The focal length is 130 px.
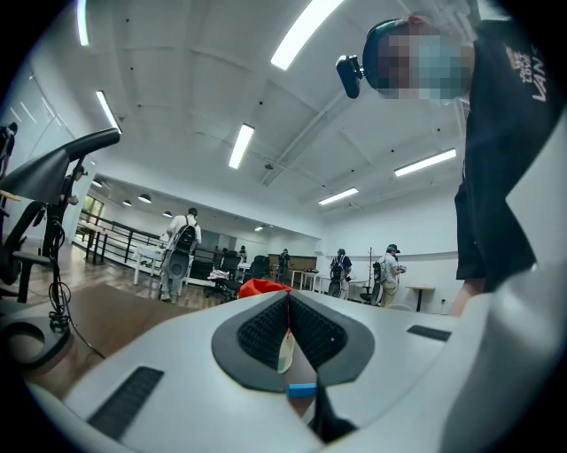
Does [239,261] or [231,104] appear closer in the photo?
[231,104]

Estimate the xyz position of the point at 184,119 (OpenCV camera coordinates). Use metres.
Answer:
(-2.395, -2.510, 2.236)

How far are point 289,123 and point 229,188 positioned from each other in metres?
2.443

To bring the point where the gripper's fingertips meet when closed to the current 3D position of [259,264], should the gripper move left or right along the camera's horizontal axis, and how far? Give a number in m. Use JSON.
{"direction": "left", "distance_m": 0.567}

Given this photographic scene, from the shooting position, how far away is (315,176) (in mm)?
3630

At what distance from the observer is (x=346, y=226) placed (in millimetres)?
4425

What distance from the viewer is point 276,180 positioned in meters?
4.031

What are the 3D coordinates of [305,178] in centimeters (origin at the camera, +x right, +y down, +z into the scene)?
(46.7, -110.1, 303.4)

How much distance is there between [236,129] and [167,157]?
7.566 ft

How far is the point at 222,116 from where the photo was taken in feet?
7.379

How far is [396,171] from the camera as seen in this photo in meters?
1.963

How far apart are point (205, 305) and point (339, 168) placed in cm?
419.2

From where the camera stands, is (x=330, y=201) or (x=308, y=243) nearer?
(x=330, y=201)

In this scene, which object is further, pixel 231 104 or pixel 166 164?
pixel 166 164

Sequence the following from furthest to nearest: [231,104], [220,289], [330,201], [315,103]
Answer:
1. [330,201]
2. [220,289]
3. [231,104]
4. [315,103]

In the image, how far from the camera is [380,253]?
3.265 m

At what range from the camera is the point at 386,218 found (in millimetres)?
3286

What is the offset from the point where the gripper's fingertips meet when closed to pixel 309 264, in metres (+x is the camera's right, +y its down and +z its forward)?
(1.000, 1.617, 5.273)

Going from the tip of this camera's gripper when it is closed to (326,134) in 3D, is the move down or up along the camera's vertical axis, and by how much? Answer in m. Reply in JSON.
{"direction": "up", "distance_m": 1.854}

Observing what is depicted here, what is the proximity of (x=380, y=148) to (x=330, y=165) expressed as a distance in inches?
49.46

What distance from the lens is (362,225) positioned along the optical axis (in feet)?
12.858

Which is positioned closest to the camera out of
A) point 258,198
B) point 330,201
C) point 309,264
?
point 330,201

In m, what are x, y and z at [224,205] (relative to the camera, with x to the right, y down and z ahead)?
(-1.741, -0.553, 3.627)

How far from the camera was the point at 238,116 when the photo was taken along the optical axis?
2.256 m

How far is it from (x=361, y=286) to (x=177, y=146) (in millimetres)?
6908

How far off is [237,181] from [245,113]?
2.046 metres

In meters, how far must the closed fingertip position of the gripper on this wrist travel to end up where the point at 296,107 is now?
2.884
